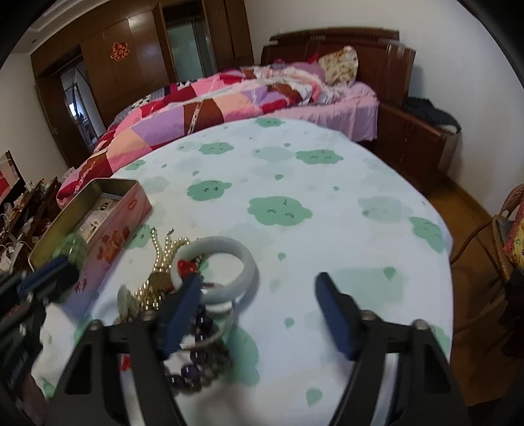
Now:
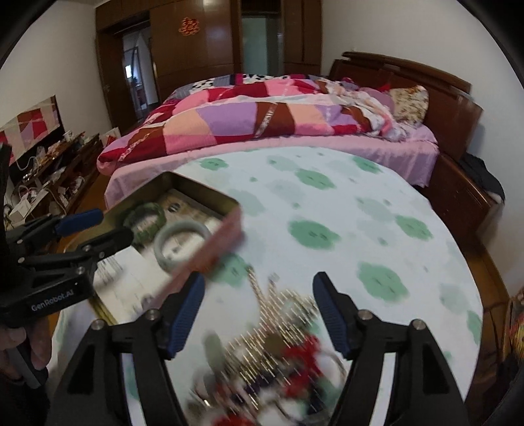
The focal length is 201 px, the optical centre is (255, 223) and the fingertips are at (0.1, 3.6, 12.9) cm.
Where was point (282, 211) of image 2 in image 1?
[183, 180]
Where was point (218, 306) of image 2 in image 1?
[129, 265]
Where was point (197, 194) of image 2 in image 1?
[116, 189]
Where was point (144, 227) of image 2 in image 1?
[84, 228]
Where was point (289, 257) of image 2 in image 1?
[183, 213]
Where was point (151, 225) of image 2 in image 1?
[88, 225]
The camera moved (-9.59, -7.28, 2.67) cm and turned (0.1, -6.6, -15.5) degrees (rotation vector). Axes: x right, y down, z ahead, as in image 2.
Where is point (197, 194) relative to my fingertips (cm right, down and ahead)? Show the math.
In image 1: (116, 189)
Lens distortion: too large to triangulate
Estimated depth ≈ 27.6 cm
Right of the camera ≈ -8.3 cm
Down from the camera ≈ -4.2 cm
Offset = (right, down, depth) - fingertips = (-8.3, -4.2, 27.6) - (0.1, 3.6, 12.9) = (-8.4, -7.8, 14.7) cm
Between the fingers? no
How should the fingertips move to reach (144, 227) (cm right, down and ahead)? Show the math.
In image 1: (84, 228)
Lens distortion: too large to triangulate
Estimated depth ≈ 25.7 cm
Right of the camera ≈ -16.0 cm
Down from the camera ≈ 0.6 cm
Offset = (right, down, depth) - fingertips = (-16.0, 0.6, 25.7) - (0.1, 3.6, 12.9) = (-16.1, -3.0, 12.8) cm
Between the fingers? no
